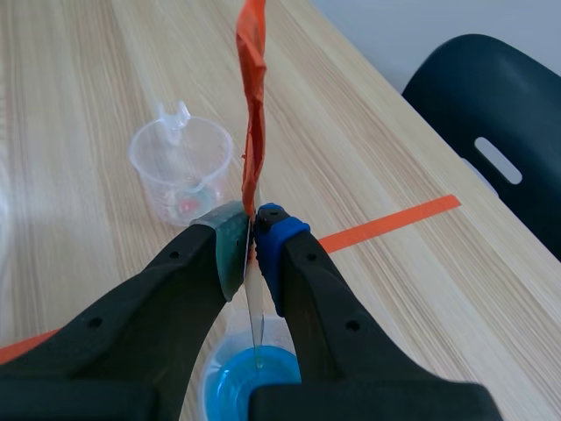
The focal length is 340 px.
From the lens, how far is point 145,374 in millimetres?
70

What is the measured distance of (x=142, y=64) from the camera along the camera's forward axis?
52.5 cm

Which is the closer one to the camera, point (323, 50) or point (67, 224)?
point (67, 224)

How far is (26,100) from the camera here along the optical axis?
44.5 centimetres

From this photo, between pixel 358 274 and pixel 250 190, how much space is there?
280 millimetres

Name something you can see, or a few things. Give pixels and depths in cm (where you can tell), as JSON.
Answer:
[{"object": "plate", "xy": [254, 303]}, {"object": "tag", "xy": [252, 105]}, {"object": "measuring cup", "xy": [182, 162], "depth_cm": 41.9}, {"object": "blue solution", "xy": [251, 381]}]

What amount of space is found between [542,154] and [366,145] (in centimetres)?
28.7

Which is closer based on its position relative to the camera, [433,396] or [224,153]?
[433,396]

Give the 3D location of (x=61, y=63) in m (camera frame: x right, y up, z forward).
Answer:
(-0.331, 0.214, 0.499)

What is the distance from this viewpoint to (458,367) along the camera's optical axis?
1.053 feet

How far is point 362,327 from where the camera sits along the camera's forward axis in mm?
65

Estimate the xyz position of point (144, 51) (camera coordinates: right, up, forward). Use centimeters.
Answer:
(-22.8, 25.3, 54.6)

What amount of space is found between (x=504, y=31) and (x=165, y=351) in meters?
1.039

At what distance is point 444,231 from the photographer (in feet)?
1.361

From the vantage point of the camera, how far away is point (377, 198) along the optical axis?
0.430 meters

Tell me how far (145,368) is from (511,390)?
369 mm

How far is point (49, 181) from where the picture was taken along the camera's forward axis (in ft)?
1.235

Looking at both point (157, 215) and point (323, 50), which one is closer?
point (157, 215)
